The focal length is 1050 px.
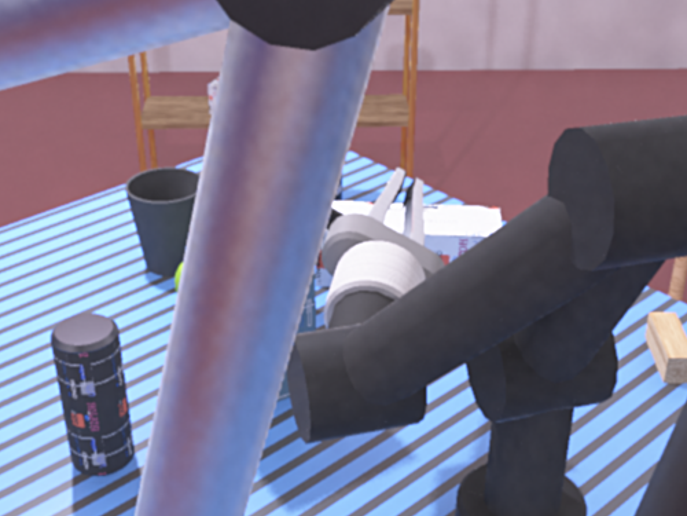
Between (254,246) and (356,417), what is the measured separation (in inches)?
11.43

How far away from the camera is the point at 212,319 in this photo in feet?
1.570

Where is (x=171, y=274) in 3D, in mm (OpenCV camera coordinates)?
(-189, 18, 1156)

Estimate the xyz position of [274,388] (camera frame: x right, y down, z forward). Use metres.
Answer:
(-0.034, 0.064, 0.517)

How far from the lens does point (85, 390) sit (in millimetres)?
831

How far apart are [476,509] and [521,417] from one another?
10.9 cm

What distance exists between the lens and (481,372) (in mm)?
736

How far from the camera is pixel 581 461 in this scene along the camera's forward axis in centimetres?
89.6

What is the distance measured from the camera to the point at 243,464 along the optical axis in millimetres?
540

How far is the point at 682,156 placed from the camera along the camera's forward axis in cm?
53.0

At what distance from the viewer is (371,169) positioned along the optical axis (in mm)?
1391

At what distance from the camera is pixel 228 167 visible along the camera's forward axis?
43.6 centimetres

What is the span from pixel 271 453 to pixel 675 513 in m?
0.578

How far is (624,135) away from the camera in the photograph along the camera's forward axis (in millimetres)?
534

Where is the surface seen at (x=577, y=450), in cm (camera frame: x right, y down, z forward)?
(20.4, 16.8, 90.8)
